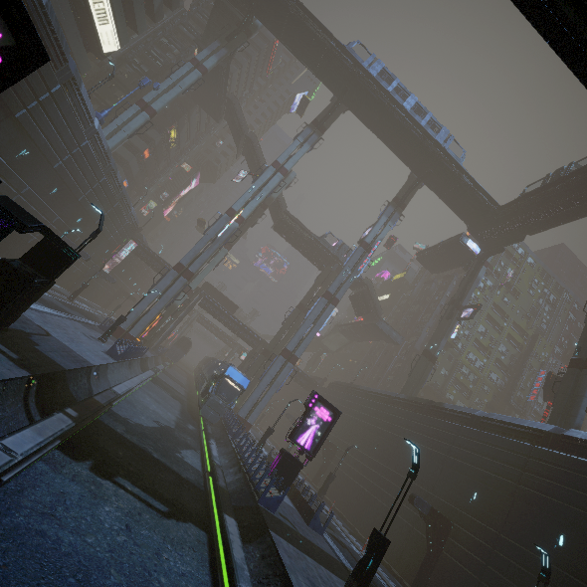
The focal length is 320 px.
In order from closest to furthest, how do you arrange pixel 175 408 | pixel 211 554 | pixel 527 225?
pixel 211 554
pixel 175 408
pixel 527 225

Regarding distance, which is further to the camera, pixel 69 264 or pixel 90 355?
pixel 90 355

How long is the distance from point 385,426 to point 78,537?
32413 millimetres

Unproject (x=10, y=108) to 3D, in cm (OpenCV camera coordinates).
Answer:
(-1746, -1135, 1989)

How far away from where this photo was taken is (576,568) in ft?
51.1

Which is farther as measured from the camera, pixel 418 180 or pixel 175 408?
pixel 418 180

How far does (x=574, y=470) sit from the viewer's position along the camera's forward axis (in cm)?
1829

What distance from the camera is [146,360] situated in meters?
36.7

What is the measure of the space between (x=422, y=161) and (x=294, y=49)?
22313mm

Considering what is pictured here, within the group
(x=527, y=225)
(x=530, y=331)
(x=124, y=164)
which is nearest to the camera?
(x=527, y=225)

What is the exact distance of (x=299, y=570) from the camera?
10.5m

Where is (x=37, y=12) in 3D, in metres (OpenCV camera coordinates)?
(-14.35, -15.71, 18.20)

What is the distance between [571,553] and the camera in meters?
16.1

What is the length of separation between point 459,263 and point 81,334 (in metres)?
53.0

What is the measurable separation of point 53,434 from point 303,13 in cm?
4865

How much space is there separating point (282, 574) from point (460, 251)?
174 ft

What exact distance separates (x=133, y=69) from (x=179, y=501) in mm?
59114

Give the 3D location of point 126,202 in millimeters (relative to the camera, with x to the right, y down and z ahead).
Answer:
(-21467, -11663, 41252)

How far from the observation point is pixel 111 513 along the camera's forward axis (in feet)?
27.7

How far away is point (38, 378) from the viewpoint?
34.7 feet

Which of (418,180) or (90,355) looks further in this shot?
(418,180)

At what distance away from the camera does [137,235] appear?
56.1 m

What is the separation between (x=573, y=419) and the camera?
2429cm
